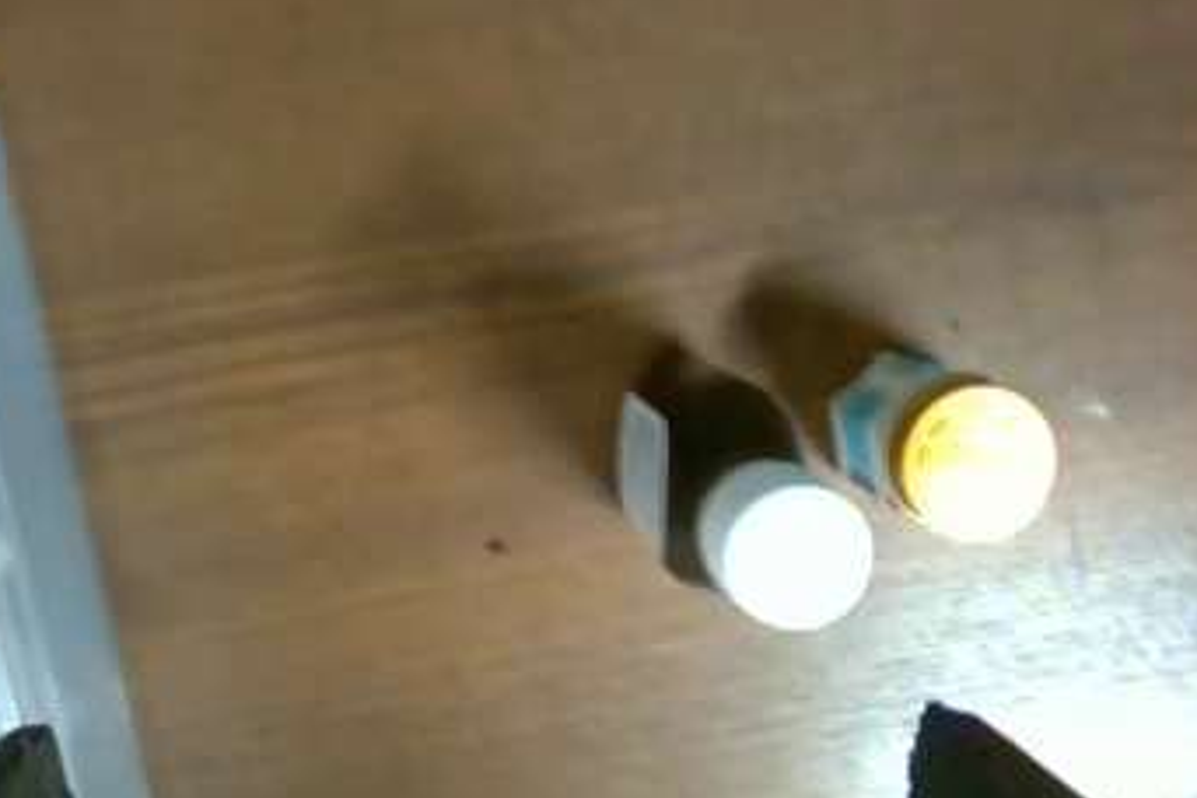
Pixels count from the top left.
Is the white cap at (785,537) less than 72 millimetres wide from edge to edge? Yes
To place the white cap at (785,537) at the horizontal centre of the image, should we move it left or right? Left
